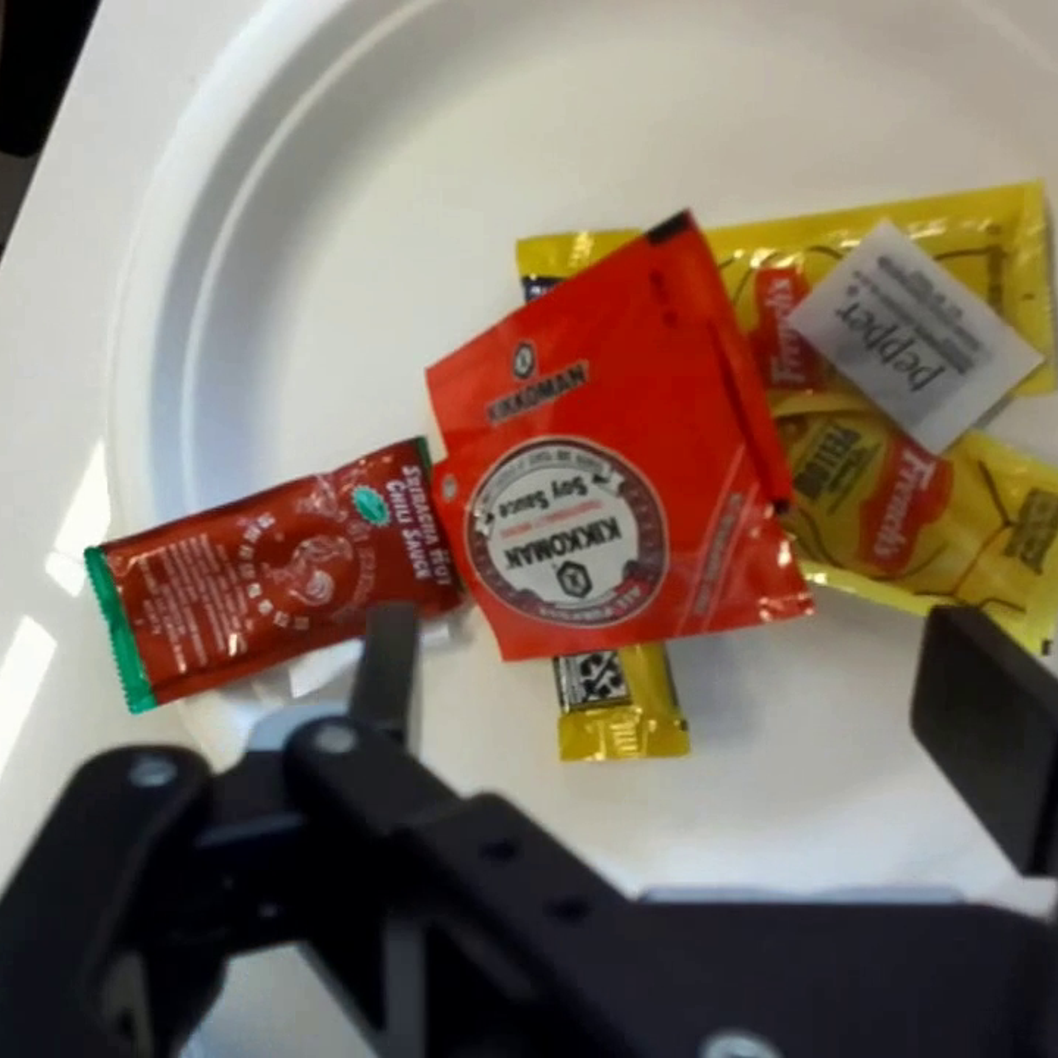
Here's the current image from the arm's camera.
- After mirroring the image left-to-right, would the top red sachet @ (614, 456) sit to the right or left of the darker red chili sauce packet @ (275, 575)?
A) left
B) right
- A
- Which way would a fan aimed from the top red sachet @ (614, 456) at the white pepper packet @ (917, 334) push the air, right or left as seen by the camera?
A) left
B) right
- B
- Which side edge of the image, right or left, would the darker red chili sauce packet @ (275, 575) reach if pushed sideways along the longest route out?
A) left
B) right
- B
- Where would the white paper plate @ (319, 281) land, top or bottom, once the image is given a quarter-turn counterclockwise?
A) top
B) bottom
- B
